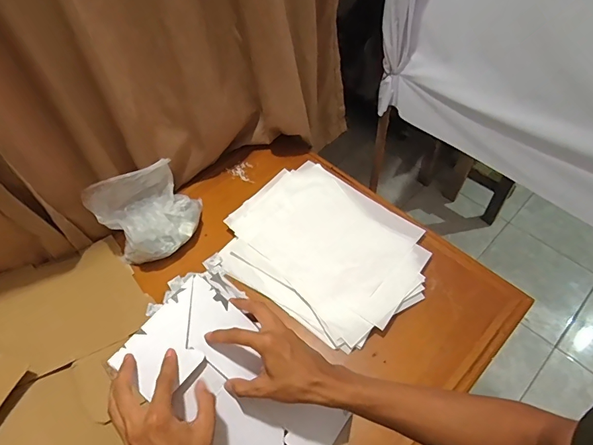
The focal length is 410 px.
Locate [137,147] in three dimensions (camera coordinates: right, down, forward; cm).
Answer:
(-34.0, -16.1, 87.0)

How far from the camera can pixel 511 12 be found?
87.7cm

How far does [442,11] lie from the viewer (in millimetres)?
986

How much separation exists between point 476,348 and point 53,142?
0.879m

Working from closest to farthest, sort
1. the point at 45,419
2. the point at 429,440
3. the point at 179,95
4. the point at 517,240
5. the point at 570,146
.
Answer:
the point at 429,440
the point at 45,419
the point at 179,95
the point at 570,146
the point at 517,240

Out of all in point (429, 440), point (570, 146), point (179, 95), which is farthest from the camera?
point (570, 146)

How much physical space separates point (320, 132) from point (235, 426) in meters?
0.890

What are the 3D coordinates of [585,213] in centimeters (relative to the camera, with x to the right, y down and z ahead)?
(71.9, -2.2, 100.9)

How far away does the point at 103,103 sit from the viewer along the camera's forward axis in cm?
74.8

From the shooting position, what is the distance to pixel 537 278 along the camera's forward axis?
1776 millimetres

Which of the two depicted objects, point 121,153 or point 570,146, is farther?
point 570,146

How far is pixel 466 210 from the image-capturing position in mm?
1876

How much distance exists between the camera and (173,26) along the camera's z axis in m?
0.724

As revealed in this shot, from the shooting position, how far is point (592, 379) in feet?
4.779

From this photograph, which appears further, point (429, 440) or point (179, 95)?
point (179, 95)

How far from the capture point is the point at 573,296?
1707mm

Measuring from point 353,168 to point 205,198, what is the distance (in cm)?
130.5

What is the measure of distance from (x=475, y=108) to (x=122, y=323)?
3.337 ft

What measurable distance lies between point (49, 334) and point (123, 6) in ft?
1.957

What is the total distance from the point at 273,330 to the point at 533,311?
1517 millimetres

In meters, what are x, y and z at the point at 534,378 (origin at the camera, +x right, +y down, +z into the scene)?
(0.824, 0.540, 1.405)

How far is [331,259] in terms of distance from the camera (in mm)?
883
